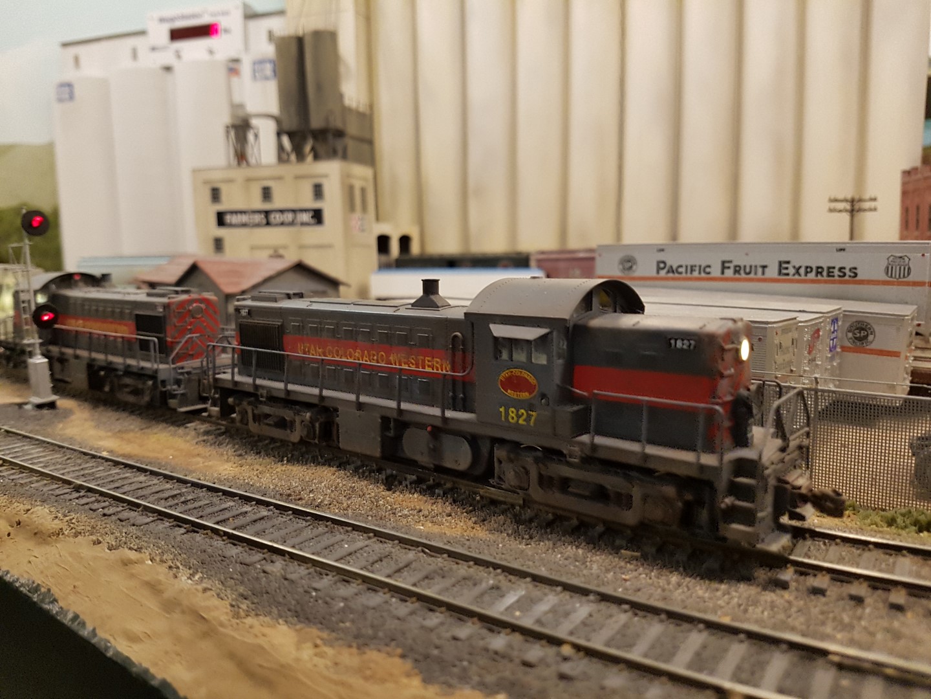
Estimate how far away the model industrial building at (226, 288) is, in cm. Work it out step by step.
Edges: (137, 279), (343, 284)
Actual size ≈ 14.6 cm
Size in the image = √((343 − 137)² + (284 − 279)²) = 206 px
Focal length ≈ 700 px
Distance from the camera = focal length × actual size ÷ size in the image = 700 × 14.6 ÷ 206 = 49.6 cm
